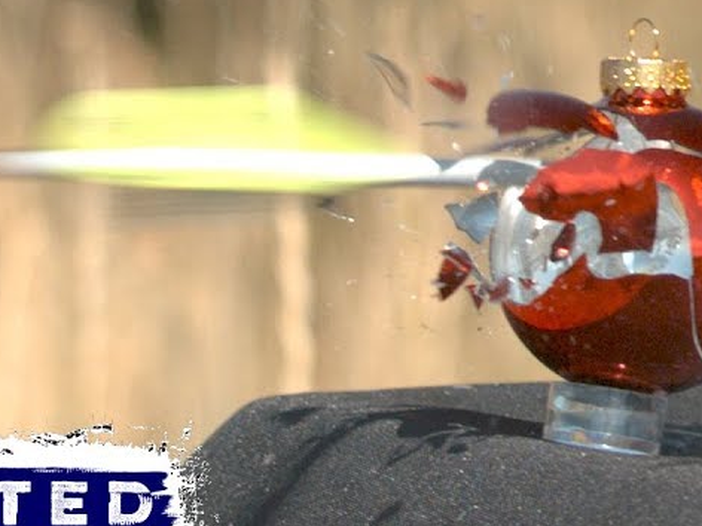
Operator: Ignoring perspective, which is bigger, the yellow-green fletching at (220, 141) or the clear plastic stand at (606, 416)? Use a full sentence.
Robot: The larger object between the yellow-green fletching at (220, 141) and the clear plastic stand at (606, 416) turns out to be the yellow-green fletching.
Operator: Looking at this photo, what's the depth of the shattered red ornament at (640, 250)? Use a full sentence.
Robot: Looking through the camera, the shattered red ornament at (640, 250) is about 78 cm away.
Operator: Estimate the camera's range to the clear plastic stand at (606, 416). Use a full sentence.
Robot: The clear plastic stand at (606, 416) has a depth from the camera of 79 cm.
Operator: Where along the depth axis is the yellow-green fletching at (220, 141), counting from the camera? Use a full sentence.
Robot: The distance from the camera to the yellow-green fletching at (220, 141) is 89 cm.
